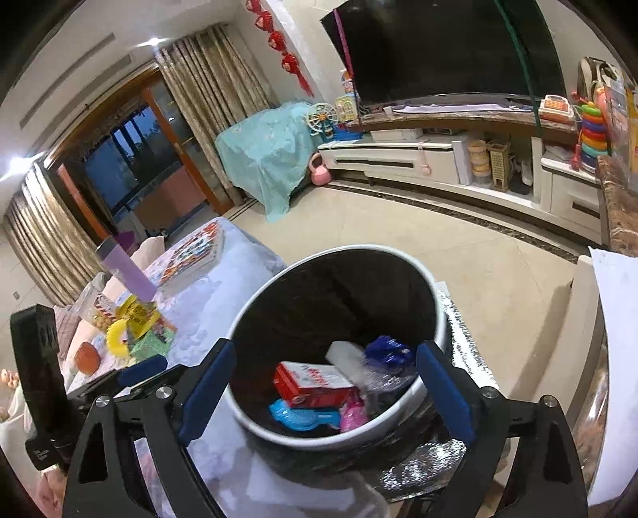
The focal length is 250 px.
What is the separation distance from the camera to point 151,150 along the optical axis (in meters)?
2.75

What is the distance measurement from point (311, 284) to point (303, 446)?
0.607 ft

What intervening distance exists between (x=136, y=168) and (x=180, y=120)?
1501 mm

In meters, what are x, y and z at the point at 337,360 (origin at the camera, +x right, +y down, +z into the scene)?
(0.017, 0.112, 0.302)

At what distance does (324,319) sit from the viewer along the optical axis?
304 millimetres

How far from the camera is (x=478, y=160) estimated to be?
812 millimetres

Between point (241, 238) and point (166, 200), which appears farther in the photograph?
point (166, 200)

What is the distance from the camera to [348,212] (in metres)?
1.43

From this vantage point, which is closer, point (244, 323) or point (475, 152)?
point (244, 323)

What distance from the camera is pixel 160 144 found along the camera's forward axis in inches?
109.23

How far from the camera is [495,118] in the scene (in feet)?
1.96

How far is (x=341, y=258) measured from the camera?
265mm

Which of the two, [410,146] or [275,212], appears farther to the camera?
[275,212]

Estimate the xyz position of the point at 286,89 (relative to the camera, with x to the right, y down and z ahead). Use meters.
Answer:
(-0.385, -1.861, 1.959)

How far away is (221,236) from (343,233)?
85.6cm

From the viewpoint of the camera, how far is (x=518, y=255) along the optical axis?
688 millimetres

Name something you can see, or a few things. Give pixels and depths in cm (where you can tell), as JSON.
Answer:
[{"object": "marble-topped counter", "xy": [620, 207]}, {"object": "silver foil mat", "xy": [458, 330], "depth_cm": 43.1}, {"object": "pink wrapper", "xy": [353, 412], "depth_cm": 25.0}, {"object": "TV cabinet", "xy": [438, 163], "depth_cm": 96.1}, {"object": "purple bottle", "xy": [129, 269], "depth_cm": 44.6}, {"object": "blue wrapper", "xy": [388, 350], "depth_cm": 20.9}]

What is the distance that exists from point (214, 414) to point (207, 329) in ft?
0.42
